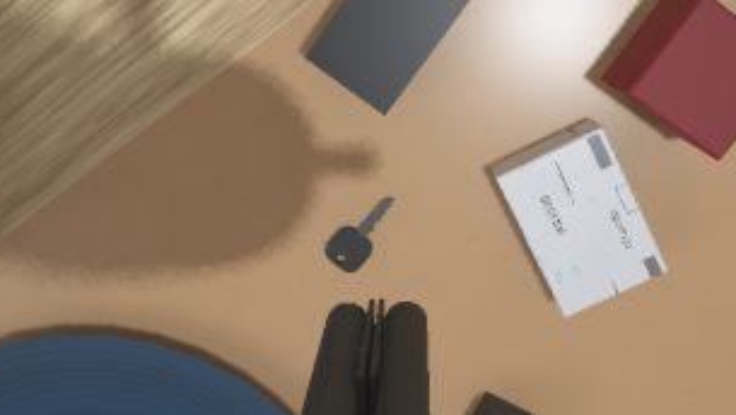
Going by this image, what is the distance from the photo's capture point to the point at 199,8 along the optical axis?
0.339 meters

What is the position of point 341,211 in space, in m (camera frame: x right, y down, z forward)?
(-0.012, 0.001, 0.360)

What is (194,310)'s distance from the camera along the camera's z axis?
380 millimetres

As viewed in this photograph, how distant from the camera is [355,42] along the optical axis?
0.311 metres

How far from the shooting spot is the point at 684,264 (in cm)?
35.6

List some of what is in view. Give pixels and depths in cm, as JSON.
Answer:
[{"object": "block", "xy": [387, 25], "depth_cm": 30.8}, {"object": "key", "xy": [355, 240], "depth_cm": 36.0}, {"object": "cube", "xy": [698, 71], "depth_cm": 28.4}, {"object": "box", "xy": [580, 218], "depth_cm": 33.0}]

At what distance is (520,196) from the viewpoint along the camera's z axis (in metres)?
0.329

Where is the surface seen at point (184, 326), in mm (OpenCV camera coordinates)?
(-88, 57, 383)

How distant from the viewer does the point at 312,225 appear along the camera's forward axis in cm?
36.3

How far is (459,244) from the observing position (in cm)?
36.1

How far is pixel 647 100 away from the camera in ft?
0.946
